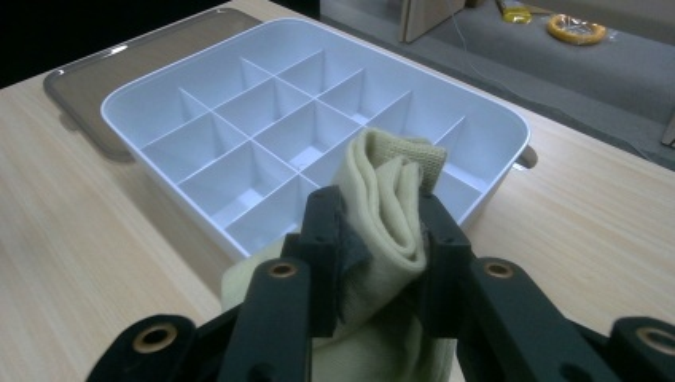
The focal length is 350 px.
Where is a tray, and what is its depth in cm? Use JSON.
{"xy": [253, 120], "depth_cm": 37.7}
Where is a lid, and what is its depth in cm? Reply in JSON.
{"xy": [80, 83], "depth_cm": 45.2}
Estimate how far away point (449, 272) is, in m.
0.074
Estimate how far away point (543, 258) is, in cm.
29.2
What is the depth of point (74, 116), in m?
0.407
